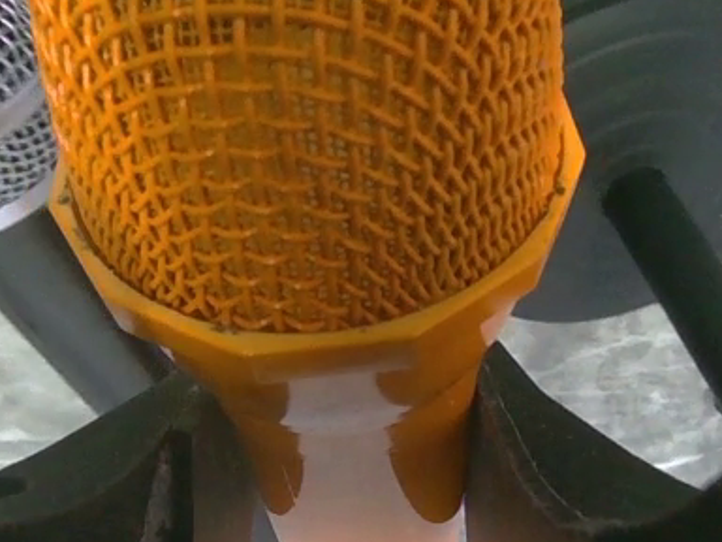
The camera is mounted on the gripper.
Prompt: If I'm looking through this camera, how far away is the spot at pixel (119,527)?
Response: 69mm from the camera.

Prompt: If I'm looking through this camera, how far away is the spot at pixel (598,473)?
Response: 79mm from the camera.

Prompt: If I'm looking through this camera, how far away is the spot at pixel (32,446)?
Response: 268mm from the camera.

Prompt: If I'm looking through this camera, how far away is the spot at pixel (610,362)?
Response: 287mm from the camera.

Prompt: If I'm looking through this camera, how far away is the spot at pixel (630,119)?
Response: 195mm from the camera.

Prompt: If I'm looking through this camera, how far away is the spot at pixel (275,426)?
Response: 103mm from the camera.

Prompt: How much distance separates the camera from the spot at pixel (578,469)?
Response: About 79mm.

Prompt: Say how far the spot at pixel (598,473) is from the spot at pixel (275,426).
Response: They're about 41mm apart.

